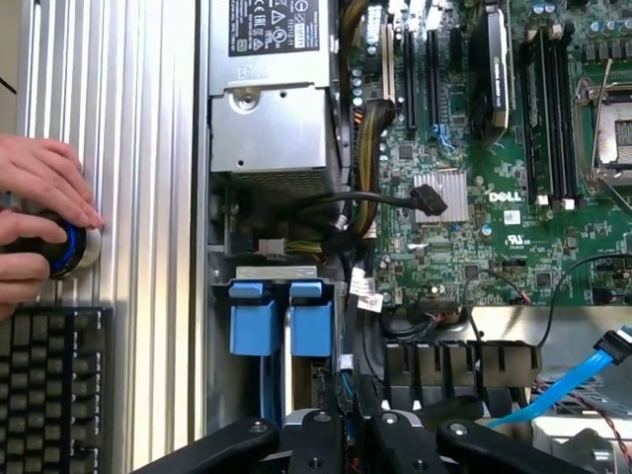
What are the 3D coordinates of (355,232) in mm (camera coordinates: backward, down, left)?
(-275, -6, -28)

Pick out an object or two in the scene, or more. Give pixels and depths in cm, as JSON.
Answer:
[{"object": "keyboard", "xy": [54, 386], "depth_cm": 34.8}, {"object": "knob", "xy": [72, 250], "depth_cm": 36.6}]

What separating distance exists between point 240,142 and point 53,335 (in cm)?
28.5

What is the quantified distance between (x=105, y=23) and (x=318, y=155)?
1.208 feet

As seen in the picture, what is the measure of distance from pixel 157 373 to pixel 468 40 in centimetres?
42.7

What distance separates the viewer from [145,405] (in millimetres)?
375

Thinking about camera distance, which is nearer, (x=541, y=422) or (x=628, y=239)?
(x=541, y=422)

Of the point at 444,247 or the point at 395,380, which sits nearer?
the point at 395,380

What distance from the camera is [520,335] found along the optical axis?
0.341 metres

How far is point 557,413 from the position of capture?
24.8 centimetres

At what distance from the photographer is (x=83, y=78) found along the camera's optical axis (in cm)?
41.5

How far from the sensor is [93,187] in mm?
403

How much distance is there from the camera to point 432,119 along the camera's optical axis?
34.6cm

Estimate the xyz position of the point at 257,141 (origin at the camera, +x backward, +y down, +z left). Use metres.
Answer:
(-0.208, -0.054, 0.031)

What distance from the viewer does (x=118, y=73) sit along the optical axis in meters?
0.411

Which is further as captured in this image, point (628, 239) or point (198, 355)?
point (628, 239)

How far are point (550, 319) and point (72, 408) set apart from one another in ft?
1.362

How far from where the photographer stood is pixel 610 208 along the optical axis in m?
0.324
